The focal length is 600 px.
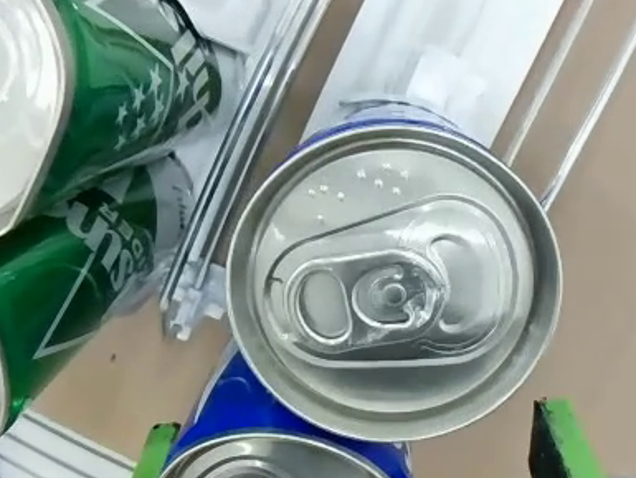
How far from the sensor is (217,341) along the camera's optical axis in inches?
9.89

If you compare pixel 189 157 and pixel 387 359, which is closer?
pixel 387 359

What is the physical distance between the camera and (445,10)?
0.663 feet

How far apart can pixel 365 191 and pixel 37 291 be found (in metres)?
0.073

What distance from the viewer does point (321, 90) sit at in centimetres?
21.3

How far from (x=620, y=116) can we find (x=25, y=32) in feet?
0.680

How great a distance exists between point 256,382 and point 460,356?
4.2 centimetres

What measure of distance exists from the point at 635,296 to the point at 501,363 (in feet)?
0.572

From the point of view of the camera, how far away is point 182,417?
0.262m

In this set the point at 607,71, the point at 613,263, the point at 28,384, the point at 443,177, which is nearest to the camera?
the point at 443,177

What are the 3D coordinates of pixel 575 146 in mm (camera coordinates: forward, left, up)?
(216, -99, 37)

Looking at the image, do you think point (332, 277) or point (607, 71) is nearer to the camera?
point (332, 277)

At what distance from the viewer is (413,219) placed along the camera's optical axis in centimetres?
8.7

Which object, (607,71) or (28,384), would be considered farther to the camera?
(607,71)

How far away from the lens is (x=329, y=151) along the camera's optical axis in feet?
0.284

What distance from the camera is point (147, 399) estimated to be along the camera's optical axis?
262 mm

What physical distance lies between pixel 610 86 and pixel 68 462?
18.69 inches

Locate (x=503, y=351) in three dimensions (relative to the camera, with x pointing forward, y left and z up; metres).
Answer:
(0.090, -0.029, -0.018)

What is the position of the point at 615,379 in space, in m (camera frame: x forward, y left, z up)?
(0.240, -0.132, -0.063)

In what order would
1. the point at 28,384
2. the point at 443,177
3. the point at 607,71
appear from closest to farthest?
the point at 443,177 → the point at 28,384 → the point at 607,71

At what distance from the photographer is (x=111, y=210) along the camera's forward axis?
159 millimetres

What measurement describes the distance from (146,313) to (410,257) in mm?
188

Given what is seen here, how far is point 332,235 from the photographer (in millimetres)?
88
